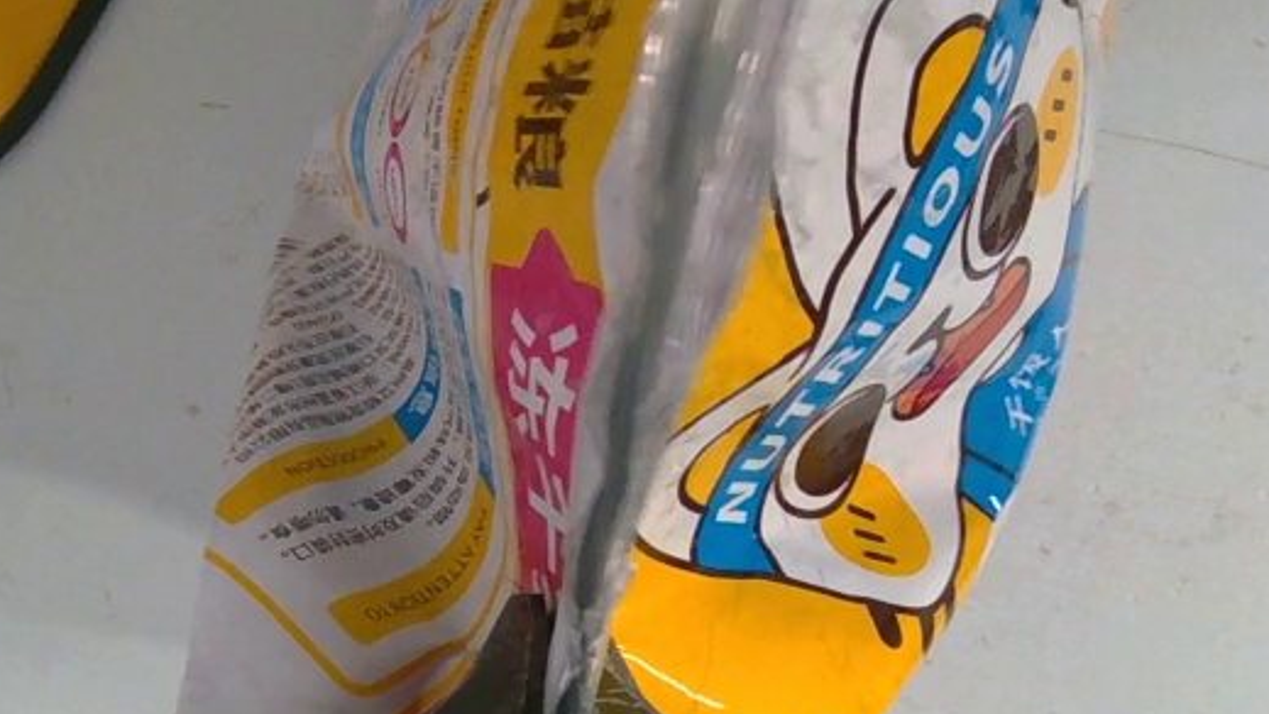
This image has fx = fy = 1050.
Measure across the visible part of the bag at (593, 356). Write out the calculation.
Real span ~ 16.2 cm
Endpoints: (268, 306), (1031, 425)
Span in the image = sqrt((1031 - 268)**2 + (425 - 306)**2) = 772 px
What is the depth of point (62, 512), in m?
0.378
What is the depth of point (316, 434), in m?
0.194
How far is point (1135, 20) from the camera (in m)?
0.332
